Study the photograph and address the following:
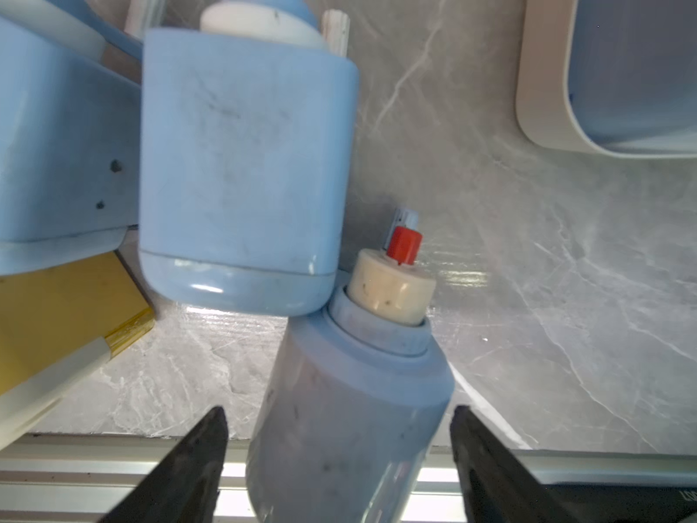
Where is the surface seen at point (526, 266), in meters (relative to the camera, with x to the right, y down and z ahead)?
(0.094, 0.002, 0.159)

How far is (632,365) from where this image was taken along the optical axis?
0.567 feet

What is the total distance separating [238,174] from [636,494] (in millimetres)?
288

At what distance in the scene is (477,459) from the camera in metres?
0.080

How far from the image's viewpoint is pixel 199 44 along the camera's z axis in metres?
0.064

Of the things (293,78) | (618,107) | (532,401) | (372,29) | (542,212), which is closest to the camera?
(293,78)

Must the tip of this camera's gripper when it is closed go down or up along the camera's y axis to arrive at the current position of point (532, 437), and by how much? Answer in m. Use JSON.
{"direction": "down", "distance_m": 0.050}

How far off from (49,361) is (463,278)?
0.591ft

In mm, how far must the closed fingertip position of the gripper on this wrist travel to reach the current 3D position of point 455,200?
110

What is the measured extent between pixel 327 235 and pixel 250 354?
118 millimetres

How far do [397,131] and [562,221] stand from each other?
3.76 inches

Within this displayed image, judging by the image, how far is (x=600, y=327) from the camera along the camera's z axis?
0.549ft

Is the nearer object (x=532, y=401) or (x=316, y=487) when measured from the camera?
(x=316, y=487)

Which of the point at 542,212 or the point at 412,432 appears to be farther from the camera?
the point at 542,212

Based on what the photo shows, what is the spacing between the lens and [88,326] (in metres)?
0.121

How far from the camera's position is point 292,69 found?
0.065 metres

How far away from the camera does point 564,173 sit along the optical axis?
148 mm

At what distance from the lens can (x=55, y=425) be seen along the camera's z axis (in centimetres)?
17.6

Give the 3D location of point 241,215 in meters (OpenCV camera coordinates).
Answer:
(-0.026, -0.011, 0.071)

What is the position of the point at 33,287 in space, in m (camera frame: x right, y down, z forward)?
(-0.119, 0.009, 0.107)

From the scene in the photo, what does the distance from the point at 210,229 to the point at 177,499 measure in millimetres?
59

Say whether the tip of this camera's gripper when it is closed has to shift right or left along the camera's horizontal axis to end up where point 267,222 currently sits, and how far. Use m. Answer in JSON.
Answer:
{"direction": "left", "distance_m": 0.018}

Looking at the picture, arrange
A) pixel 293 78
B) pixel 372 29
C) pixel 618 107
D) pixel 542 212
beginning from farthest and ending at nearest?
pixel 542 212, pixel 372 29, pixel 618 107, pixel 293 78

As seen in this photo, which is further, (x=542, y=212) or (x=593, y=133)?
(x=542, y=212)

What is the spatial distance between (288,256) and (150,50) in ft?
0.177

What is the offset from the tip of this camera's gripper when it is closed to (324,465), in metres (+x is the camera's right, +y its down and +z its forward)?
(-0.004, 0.000, -0.021)

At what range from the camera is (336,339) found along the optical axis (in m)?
0.081
